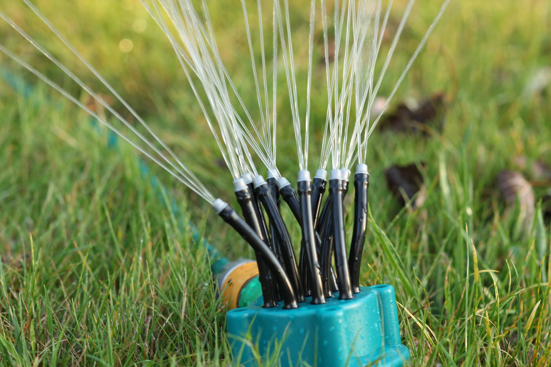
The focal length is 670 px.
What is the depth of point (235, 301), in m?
0.459
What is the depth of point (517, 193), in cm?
63.6
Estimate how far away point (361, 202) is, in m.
0.404
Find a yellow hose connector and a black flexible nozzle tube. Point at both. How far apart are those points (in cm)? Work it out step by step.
Yellow hose connector: pixel (236, 281), depth ≈ 46.6 cm
Black flexible nozzle tube: pixel (309, 237), depth ≈ 38.8 cm
Gap in the image plane ≈ 5.9 cm
Depth gap = 46.6 − 38.8 = 7.8 cm
Straight-line distance = √(gap in the image plane² + depth gap²) = √(5.9² + 7.8²) = 9.8 cm
